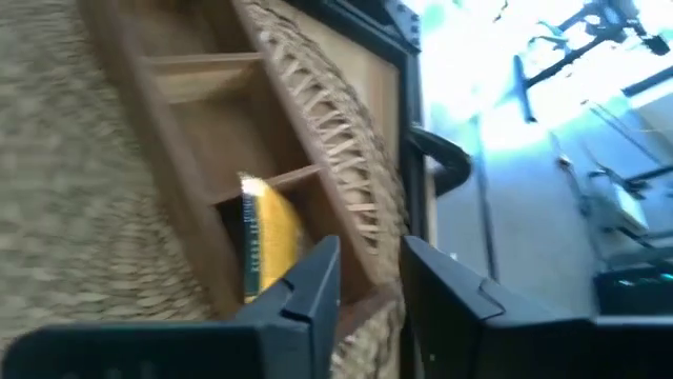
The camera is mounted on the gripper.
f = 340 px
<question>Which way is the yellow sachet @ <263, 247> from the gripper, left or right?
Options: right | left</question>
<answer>left</answer>
